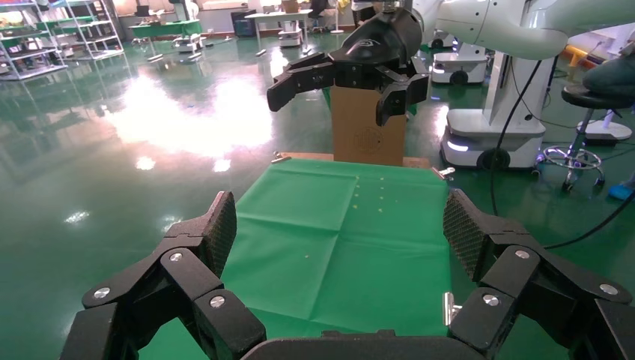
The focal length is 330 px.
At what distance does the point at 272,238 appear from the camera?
89.2cm

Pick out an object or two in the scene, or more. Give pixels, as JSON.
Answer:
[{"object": "brown cardboard box", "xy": [368, 139]}]

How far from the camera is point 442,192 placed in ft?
3.483
